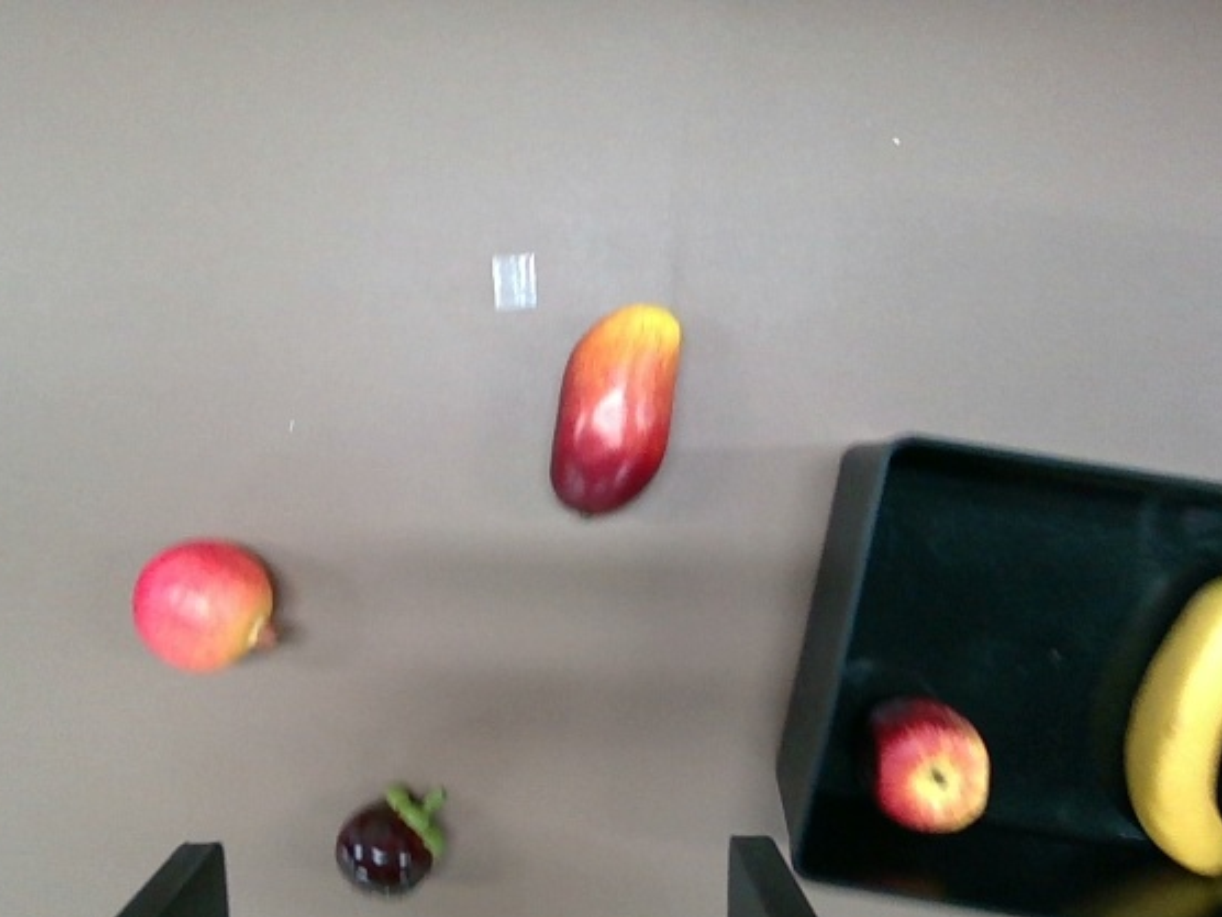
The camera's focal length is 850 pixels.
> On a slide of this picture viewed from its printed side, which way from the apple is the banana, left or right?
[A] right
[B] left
A
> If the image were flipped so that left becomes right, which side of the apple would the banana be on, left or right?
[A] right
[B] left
B
